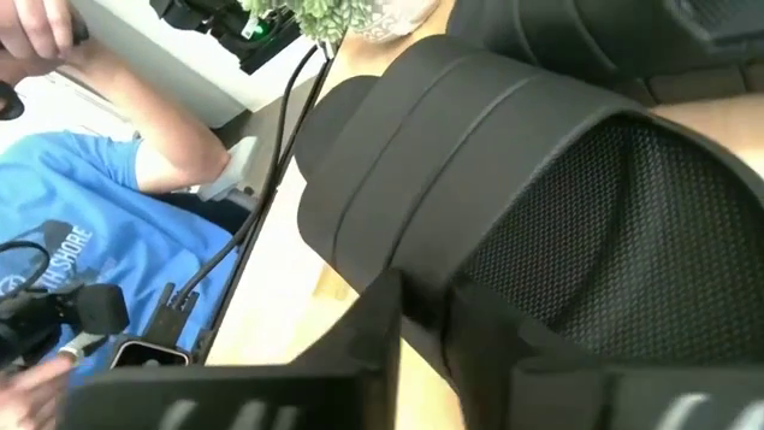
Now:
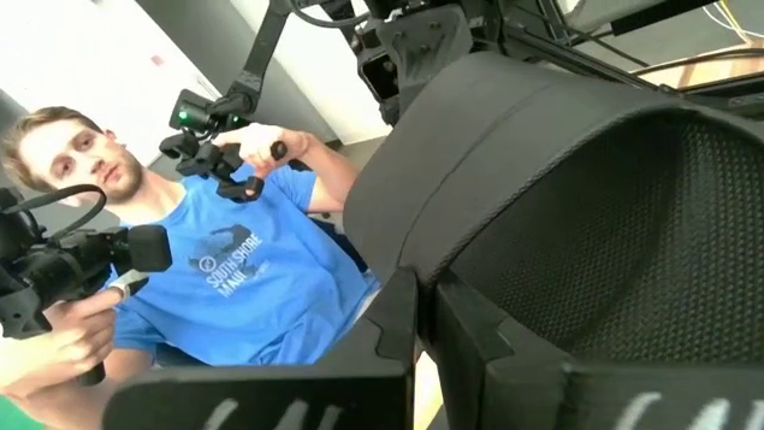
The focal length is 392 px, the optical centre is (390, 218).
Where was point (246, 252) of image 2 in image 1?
[71, 254]
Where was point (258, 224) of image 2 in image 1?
[79, 214]
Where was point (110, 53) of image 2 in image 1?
out of view
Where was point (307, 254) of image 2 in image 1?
[161, 239]
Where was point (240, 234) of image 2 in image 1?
[54, 232]
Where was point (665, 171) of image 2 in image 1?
moved
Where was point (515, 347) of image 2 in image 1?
on the gripper
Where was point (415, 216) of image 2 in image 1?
moved
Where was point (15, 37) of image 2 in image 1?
out of view
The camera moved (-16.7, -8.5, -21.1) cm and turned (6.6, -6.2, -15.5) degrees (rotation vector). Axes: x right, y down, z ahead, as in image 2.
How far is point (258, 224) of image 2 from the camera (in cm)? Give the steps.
Match in image 1: (79, 214)
Lens distortion: small
Corrected for the turn = (79, 214) rotated by (-6.6, 6.2, 15.5) degrees = (149, 186)
Parallax in x = 149 - 258 = -109 px
Pixels from centre = 149 - 390 = -241 px
Depth = (focal length * move right - pixels from centre * move ahead) / parallax = (392 * (-16.7) - (-241) * (-21.1)) / (-109) = (-6546.4 - 5085.1) / (-109) = -11631.5 / (-109) = 106.7 cm
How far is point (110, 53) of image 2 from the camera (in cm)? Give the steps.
Match in image 1: out of view, so can't triangulate
Estimated depth: about 255.5 cm
